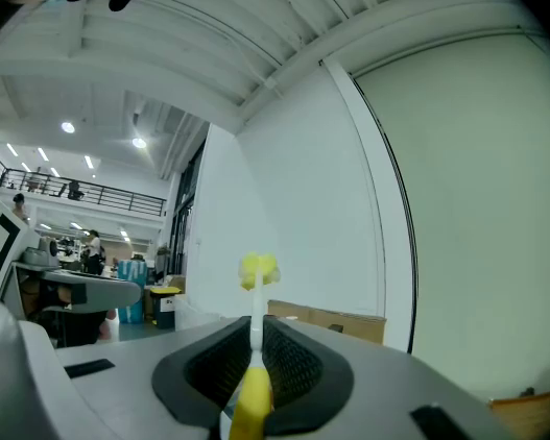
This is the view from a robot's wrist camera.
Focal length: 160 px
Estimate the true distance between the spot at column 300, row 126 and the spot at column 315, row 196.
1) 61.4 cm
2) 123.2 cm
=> 1
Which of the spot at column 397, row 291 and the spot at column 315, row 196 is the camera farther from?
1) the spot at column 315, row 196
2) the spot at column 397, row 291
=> 1
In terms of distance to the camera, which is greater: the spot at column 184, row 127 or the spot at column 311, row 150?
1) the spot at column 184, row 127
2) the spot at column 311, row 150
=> 1
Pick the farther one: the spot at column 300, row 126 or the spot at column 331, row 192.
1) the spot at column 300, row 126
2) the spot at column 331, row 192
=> 1
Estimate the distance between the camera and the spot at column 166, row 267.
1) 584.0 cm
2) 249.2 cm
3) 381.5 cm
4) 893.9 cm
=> 3
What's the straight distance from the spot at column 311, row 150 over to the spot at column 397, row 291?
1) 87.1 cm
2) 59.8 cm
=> 1
